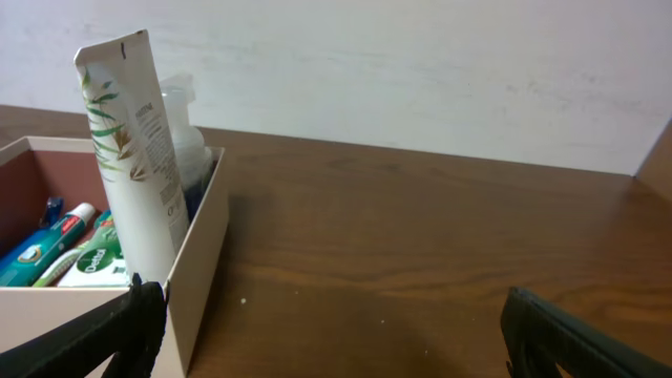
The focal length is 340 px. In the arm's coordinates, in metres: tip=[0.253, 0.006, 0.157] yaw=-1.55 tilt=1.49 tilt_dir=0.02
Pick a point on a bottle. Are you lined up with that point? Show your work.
Bottle: pixel (192, 152)
Spot straight below the gripper: below the picture
Error right in the picture ≈ -0.117 m
Error up in the picture ≈ 0.193 m
Picture right, in the arm's axes = (cos(yaw), sin(yaw)) = (cos(-1.55), sin(-1.55)) = (0.021, -1.000)
Picture up, in the arm's axes = (-sin(yaw), cos(yaw)) = (1.000, 0.021)
Move = error right · picture right + error up · picture up = -0.117 · (0.021, -1.000) + 0.193 · (1.000, 0.021) = (0.191, 0.121) m
Goal = tip + move = (0.253, 0.006) + (0.191, 0.121) = (0.444, 0.127) m
Length of the move = √(0.191² + 0.121²) = 0.226 m
Lined up (within 0.02 m)? 0.226 ≥ 0.02, so no
